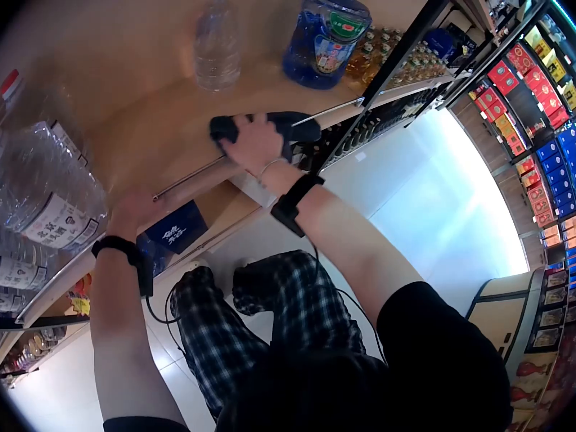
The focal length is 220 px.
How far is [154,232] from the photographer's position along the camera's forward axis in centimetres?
55.5

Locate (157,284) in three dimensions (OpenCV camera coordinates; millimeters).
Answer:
(-530, 283, 756)

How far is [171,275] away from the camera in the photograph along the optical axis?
80.6cm

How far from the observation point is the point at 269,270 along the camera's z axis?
65.9 centimetres

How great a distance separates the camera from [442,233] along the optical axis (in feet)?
4.601

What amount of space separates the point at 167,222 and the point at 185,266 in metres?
0.354

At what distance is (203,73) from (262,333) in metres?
0.978

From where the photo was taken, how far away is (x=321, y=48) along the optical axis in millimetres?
412

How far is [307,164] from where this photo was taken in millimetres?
996

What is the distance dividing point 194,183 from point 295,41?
17.33 inches

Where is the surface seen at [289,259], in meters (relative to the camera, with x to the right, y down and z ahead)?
(0.003, 0.120, 0.609)

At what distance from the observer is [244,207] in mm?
934

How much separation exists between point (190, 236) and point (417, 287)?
0.754 metres

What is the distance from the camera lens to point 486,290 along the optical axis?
132.2 centimetres

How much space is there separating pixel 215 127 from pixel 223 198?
69.6 cm

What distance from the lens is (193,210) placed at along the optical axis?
659 mm

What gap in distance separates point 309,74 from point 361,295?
548 mm

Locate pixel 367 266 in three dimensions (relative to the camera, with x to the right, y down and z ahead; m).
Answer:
(0.101, 0.064, 0.263)
